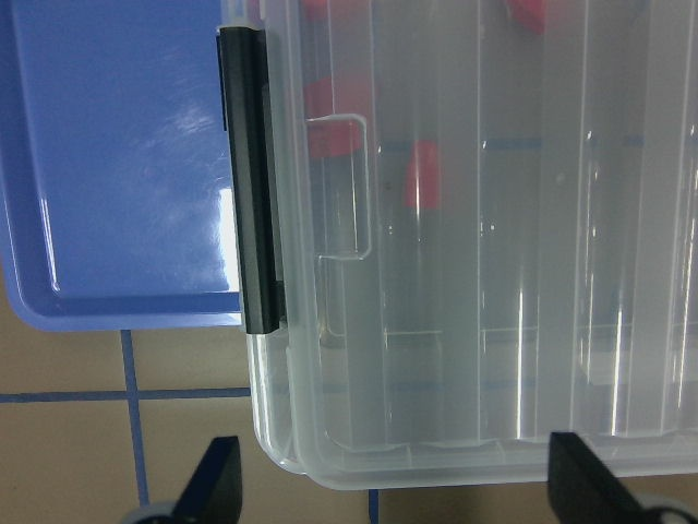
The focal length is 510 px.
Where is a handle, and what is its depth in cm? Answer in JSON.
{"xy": [241, 44], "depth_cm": 27.7}
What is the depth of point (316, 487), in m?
0.530
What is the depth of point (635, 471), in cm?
32.2
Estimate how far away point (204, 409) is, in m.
0.510
